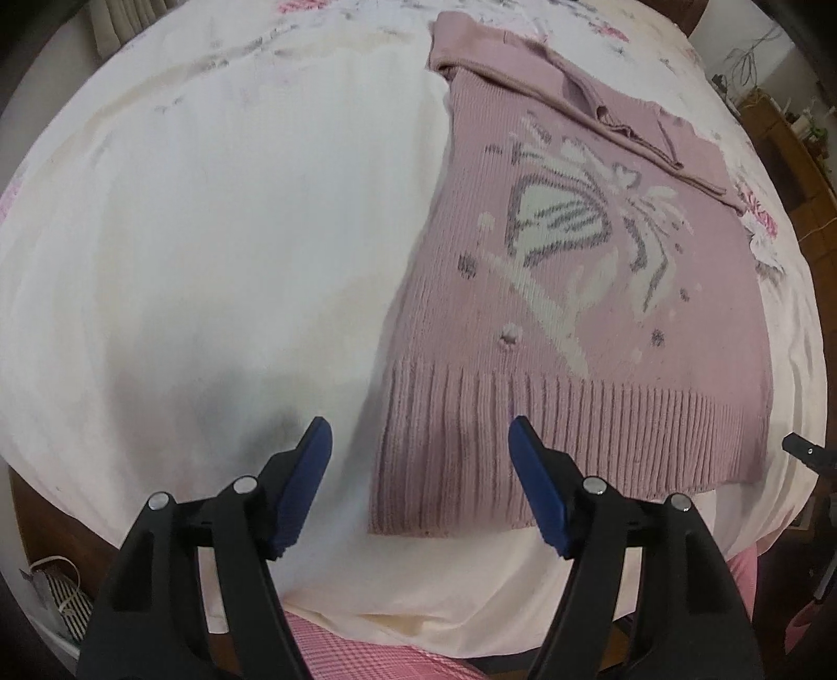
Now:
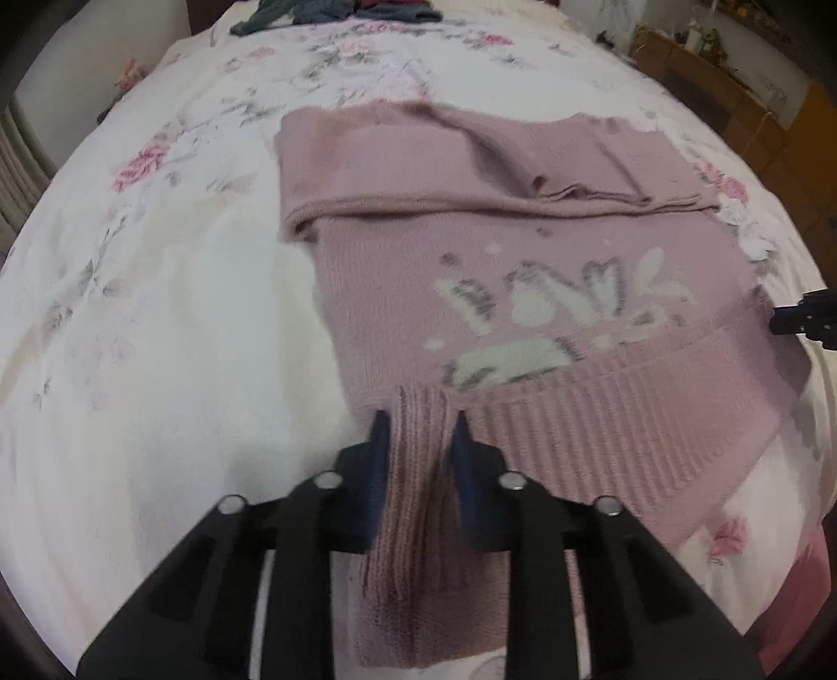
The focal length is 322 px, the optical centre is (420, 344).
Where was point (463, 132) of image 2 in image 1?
[563, 71]
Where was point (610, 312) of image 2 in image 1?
[623, 185]
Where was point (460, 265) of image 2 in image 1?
[537, 118]
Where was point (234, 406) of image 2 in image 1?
[379, 115]
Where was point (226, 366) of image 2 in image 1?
[379, 101]
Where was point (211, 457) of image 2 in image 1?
[350, 131]
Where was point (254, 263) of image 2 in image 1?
[409, 70]
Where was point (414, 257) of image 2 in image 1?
[511, 104]
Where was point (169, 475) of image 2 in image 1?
[307, 134]
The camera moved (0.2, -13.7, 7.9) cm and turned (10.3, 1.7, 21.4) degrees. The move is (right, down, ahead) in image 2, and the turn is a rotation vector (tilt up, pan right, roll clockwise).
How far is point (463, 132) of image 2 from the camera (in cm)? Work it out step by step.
Match in image 1: (563, 71)
Lens distortion: too large to triangulate
Estimated depth ≈ 26.2 cm
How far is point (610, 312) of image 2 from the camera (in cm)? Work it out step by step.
Match in image 1: (623, 185)
Lens distortion: too large to triangulate
Estimated depth ≈ 17.4 cm
